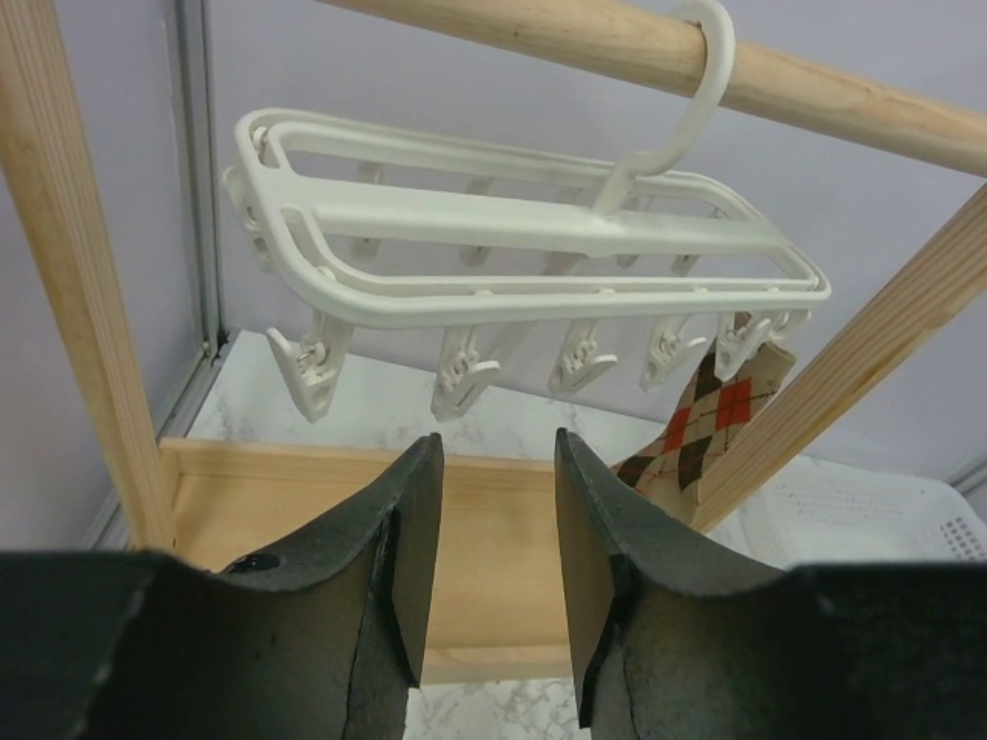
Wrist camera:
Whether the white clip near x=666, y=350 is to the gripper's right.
yes
